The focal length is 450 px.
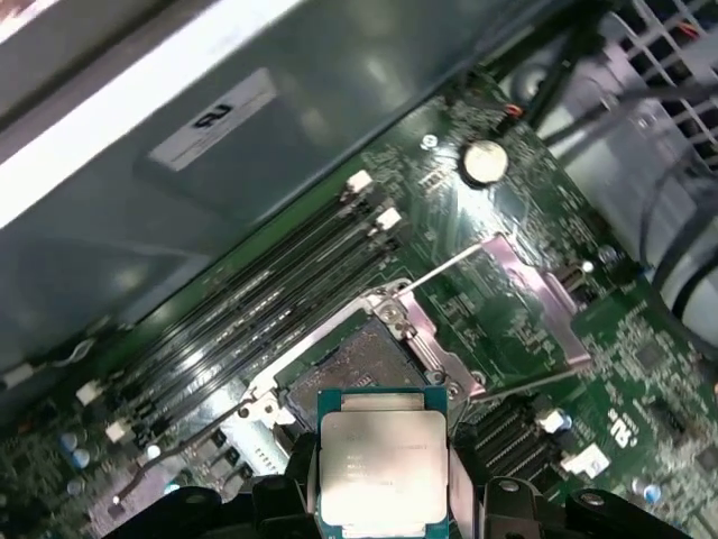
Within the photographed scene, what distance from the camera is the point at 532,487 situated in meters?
0.109

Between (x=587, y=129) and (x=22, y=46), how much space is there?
24.1 centimetres

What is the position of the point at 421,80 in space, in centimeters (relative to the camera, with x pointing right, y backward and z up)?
(2.7, -18.7, 8.2)

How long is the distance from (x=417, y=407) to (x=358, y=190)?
94 millimetres

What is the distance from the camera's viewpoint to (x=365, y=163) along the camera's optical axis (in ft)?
0.691

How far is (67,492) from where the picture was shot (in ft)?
0.674

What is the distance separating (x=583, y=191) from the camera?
22.7cm

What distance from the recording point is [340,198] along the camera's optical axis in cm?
20.5

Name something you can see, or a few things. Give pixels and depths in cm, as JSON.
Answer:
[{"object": "socket", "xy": [353, 376], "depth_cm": 20.6}, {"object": "cpu", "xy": [383, 465], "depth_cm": 14.8}]

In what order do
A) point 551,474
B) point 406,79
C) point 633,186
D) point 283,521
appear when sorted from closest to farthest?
point 283,521
point 406,79
point 551,474
point 633,186

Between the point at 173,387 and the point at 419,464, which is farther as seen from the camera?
the point at 173,387

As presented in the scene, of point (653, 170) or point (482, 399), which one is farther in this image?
point (653, 170)

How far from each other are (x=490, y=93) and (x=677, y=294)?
138 mm

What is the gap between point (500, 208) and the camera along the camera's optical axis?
0.696ft

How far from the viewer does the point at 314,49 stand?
0.100 meters

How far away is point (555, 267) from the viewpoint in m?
0.213

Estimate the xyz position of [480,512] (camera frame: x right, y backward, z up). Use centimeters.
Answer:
(2.9, -10.6, -5.7)

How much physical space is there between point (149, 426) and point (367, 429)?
0.358 feet
